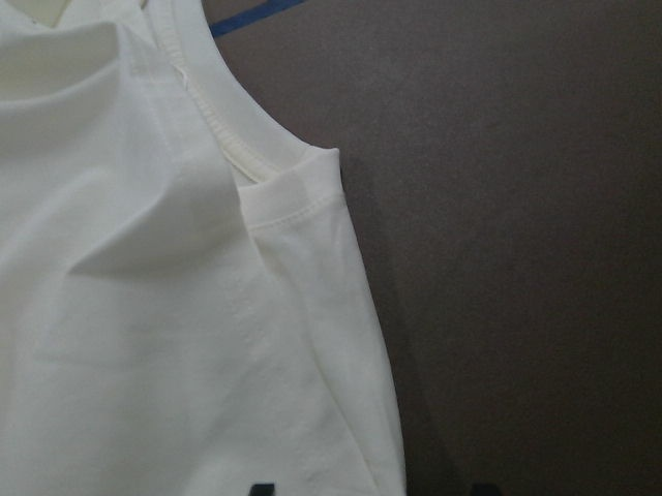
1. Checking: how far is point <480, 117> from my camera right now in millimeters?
206 millimeters.
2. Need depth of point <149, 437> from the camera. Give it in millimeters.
169 millimeters.
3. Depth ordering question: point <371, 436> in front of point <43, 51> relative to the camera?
Yes.
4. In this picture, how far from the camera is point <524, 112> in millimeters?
203 millimeters.
